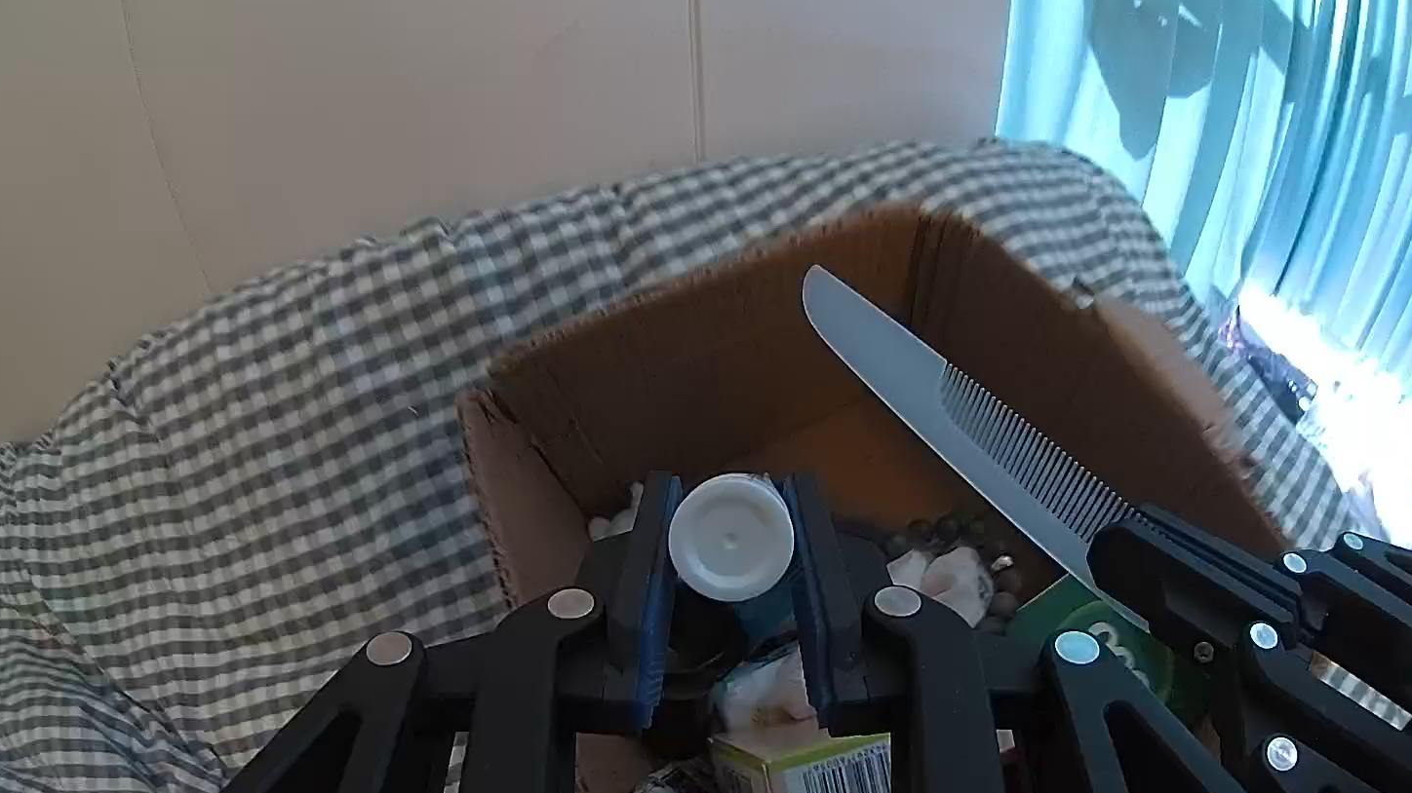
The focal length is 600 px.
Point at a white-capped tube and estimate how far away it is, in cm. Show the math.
Pixel: (733, 538)
Endpoints: (670, 552), (792, 525)
Size in pixels = √((792 - 670)² + (552 - 525)²) = 125 px
Actual size ≈ 1.9 cm
Distance = focal length · actual size / size in pixels = 600 · 1.9 / 125 = 9.1 cm
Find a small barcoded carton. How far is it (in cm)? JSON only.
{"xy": [809, 781], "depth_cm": 12.8}
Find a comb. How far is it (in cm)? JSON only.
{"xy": [946, 411], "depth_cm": 15.6}
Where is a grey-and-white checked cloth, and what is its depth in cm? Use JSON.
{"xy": [263, 401], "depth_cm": 28.5}
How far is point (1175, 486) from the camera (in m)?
0.176
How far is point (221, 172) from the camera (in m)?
0.285
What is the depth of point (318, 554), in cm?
28.4
